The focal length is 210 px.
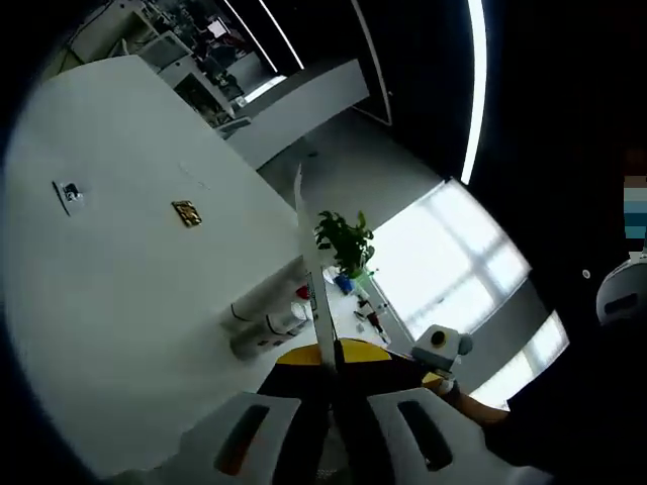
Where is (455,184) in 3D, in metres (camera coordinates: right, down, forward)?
(1.835, -0.839, 2.602)

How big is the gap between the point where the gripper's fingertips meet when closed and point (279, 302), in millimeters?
177

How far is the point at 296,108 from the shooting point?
2.554 m

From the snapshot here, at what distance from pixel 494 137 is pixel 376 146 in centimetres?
197.4

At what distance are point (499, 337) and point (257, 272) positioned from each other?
2.692m

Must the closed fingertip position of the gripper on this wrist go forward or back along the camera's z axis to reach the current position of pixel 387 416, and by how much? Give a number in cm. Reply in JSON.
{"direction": "back", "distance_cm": 8.0}

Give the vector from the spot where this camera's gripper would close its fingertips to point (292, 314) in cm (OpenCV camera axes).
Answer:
(-4.0, 3.8, 12.7)

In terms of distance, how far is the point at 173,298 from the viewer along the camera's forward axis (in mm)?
220

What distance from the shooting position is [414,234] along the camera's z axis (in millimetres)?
2586

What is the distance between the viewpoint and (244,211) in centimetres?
65.1

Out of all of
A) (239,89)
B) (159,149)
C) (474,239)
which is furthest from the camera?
(239,89)

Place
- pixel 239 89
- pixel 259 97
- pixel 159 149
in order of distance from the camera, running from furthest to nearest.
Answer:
pixel 239 89 → pixel 259 97 → pixel 159 149

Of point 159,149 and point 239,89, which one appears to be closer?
point 159,149

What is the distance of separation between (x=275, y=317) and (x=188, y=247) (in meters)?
0.201

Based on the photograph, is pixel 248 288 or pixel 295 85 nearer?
pixel 248 288

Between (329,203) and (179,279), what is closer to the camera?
(179,279)

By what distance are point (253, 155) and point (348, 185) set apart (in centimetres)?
148.3

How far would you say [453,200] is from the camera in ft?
8.335

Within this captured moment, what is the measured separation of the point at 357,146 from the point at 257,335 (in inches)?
141.79

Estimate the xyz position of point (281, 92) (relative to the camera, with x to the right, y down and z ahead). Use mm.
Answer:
(-646, -2108, 2416)

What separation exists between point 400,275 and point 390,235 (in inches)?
21.06

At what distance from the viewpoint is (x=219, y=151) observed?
2.513 feet

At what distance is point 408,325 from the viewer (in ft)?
7.319

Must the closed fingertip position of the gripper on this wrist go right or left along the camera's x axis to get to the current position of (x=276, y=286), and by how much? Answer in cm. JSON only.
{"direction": "left", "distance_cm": 6.3}

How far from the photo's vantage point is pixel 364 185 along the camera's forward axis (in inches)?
119.32

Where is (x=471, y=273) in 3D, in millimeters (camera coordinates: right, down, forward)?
(1737, 368, 2145)

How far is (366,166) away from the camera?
123.34 inches
